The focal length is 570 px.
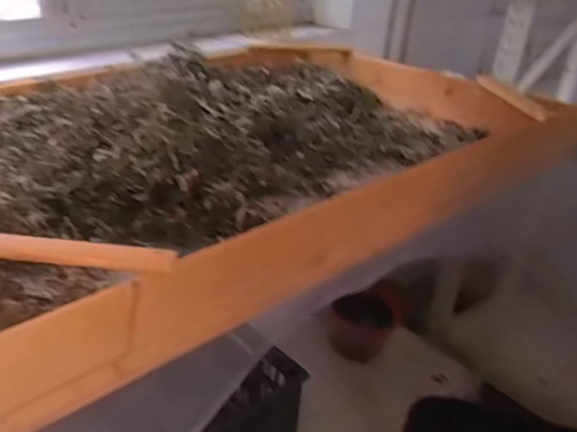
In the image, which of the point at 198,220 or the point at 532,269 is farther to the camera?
the point at 532,269

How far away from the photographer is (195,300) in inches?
17.22

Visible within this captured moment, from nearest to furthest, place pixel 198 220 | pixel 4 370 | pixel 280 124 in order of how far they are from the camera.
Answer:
pixel 4 370 → pixel 198 220 → pixel 280 124

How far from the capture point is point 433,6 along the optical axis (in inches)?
61.75

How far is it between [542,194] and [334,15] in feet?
2.212

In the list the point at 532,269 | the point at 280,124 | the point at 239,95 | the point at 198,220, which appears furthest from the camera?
the point at 532,269

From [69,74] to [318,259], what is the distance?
21.79 inches

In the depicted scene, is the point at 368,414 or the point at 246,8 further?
the point at 368,414

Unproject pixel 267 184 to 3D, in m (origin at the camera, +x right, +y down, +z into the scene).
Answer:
(-0.027, -0.038, 0.683)

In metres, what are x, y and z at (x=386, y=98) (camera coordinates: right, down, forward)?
(0.175, -0.217, 1.092)

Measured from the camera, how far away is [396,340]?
1.503 meters

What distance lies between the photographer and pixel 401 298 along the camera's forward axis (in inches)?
77.17

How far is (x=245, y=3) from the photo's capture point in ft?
3.724

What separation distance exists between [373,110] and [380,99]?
0.096 metres

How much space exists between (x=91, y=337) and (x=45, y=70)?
61.5cm

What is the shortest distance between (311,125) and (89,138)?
408 mm

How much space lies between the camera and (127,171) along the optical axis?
1.870ft

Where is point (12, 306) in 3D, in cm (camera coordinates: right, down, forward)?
(-20.5, 6.8, 39.9)

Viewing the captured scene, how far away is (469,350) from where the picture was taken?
168.4cm

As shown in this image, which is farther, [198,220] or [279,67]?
[279,67]

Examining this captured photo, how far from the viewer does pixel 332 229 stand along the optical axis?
52.0 cm

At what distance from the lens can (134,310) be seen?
15.07 inches

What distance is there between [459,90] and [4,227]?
0.761 meters
